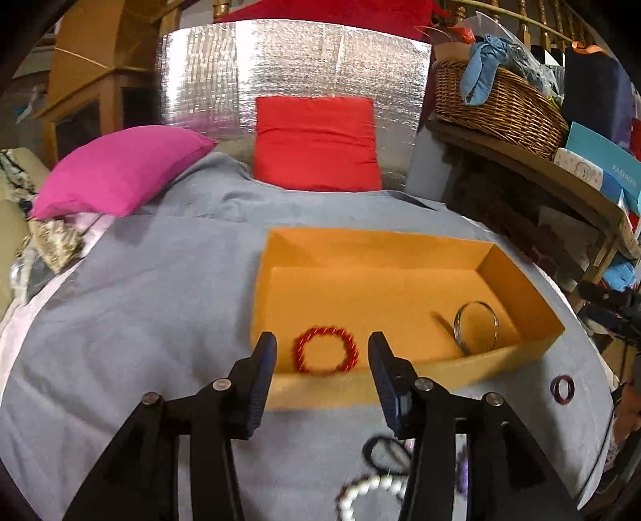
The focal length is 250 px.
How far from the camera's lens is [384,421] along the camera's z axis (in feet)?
0.598

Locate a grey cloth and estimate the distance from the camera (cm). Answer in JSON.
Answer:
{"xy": [140, 304], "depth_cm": 25.8}

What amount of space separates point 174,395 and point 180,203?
0.379m

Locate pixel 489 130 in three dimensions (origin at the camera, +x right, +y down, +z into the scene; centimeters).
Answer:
(46.4, -39.9, 46.7)

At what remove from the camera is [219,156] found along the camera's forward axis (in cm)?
48.9

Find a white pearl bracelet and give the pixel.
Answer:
[369,495]

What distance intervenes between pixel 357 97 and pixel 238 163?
53.0 cm

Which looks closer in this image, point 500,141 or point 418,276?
point 418,276

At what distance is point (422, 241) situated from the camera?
32.7 cm

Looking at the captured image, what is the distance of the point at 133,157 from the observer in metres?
0.308

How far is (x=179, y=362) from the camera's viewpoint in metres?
0.209

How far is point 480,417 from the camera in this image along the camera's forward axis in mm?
57

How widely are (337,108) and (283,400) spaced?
0.845m

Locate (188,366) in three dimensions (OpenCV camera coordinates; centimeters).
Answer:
(-13.1, 9.1, 20.8)

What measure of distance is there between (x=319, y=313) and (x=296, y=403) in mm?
117

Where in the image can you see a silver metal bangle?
[477, 326]

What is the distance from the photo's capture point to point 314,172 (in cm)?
67.0

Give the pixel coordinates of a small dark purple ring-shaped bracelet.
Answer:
(562,388)

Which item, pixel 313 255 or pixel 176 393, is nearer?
pixel 176 393

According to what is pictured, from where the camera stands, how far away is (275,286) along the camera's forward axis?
0.305 m

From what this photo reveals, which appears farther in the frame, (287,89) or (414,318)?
(287,89)

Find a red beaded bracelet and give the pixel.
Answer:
[325,350]

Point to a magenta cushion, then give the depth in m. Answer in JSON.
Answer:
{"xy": [120, 176], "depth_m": 0.274}
